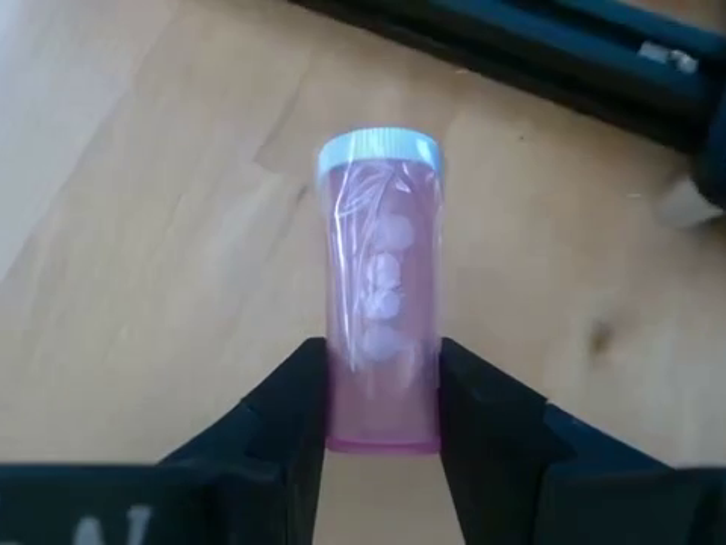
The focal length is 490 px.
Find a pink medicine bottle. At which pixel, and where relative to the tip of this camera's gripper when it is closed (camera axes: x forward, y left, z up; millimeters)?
(380, 288), offset (-16, 1, 15)

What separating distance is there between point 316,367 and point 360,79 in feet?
0.320

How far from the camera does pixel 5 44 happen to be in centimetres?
15.1

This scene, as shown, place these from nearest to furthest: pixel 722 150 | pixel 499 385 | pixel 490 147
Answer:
1. pixel 499 385
2. pixel 722 150
3. pixel 490 147

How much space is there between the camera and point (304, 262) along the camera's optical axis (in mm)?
133

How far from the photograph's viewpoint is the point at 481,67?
0.144 metres

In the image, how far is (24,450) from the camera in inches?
4.77

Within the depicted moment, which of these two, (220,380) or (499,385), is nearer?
(499,385)

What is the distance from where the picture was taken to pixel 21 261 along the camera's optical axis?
13.4 cm

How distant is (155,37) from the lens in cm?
15.2

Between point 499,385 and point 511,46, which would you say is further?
point 511,46

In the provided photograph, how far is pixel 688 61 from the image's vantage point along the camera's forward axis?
0.128m

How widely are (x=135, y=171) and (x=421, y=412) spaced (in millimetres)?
107

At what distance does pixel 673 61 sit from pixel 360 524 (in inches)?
5.52

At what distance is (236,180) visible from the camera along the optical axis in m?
0.139

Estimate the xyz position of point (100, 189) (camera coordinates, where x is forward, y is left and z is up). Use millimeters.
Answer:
(139, 77, 24)

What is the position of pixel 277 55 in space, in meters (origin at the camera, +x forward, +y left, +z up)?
(0.149, 0.026, 0.067)

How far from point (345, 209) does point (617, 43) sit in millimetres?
91
